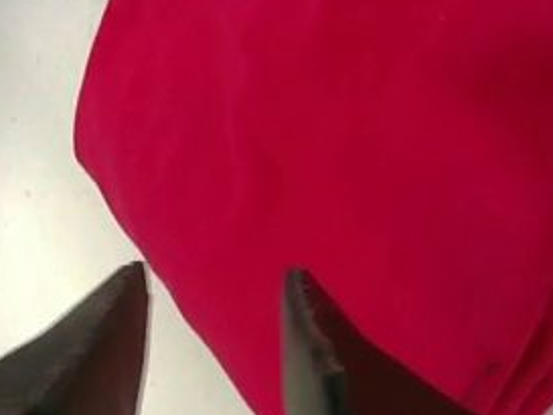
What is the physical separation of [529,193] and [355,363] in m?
0.11

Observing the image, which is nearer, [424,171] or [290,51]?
[424,171]

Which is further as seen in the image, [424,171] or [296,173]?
[296,173]

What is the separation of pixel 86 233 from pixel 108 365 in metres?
0.32

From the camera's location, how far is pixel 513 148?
191 mm

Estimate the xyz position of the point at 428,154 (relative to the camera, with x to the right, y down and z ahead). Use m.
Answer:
(0.040, -0.014, 0.213)

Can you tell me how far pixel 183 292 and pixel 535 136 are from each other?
0.492 ft

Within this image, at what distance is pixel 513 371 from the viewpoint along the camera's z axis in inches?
7.91

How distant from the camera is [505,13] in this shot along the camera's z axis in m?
0.19

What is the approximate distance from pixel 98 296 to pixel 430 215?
0.12 metres

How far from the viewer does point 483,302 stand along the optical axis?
0.20 m

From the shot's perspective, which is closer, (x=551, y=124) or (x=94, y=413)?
(x=94, y=413)

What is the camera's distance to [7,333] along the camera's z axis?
514mm

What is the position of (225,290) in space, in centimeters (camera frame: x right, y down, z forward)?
(-1.8, 2.9, 27.6)

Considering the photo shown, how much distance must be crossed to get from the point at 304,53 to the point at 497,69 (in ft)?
0.23

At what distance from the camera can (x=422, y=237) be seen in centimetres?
21.7

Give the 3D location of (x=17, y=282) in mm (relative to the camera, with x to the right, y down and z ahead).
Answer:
(-162, 47, 491)

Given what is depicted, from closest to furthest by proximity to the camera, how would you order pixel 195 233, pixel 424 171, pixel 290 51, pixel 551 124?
pixel 551 124 < pixel 424 171 < pixel 290 51 < pixel 195 233

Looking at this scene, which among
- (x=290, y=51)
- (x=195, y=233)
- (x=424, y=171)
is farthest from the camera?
(x=195, y=233)

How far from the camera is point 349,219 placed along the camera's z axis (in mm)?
236

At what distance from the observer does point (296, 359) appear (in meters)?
0.11

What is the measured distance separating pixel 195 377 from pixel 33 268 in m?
0.17

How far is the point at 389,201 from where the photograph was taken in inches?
8.85
